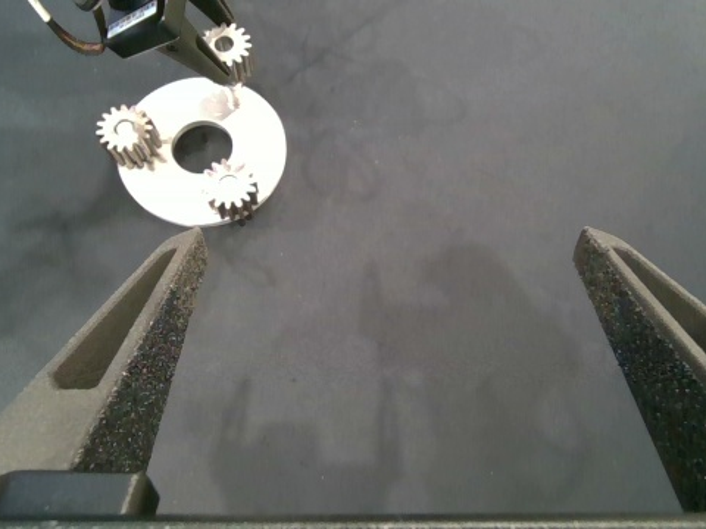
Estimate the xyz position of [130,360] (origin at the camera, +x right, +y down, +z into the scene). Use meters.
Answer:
(-0.038, 0.017, 0.081)

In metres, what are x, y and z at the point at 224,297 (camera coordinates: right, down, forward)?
(-0.100, 0.026, 0.369)

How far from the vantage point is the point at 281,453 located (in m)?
0.34

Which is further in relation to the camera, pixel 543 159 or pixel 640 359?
pixel 543 159

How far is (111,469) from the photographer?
0.07 m

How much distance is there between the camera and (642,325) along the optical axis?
9.6 centimetres

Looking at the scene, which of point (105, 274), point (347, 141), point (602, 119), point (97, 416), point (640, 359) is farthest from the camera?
point (602, 119)

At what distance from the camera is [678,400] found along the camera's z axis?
8.5cm

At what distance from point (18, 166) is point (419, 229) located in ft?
1.09

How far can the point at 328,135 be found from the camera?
16.49 inches

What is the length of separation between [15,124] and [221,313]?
24.2 centimetres

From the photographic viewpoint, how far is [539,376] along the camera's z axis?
1.230ft

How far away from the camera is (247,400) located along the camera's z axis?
34.9 cm

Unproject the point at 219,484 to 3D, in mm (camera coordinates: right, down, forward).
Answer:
(-93, 154, 331)

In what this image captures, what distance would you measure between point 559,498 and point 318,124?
355 mm

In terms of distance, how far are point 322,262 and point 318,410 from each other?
0.376ft

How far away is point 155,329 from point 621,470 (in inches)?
15.28

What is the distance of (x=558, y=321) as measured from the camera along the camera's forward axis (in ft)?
1.28

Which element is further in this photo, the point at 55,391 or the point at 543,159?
the point at 543,159

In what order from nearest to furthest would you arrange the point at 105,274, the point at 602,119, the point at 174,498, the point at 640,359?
the point at 640,359 < the point at 174,498 < the point at 105,274 < the point at 602,119

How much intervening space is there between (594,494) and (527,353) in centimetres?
11.1

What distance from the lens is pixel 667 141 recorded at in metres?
0.45

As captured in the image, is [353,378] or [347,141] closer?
[353,378]
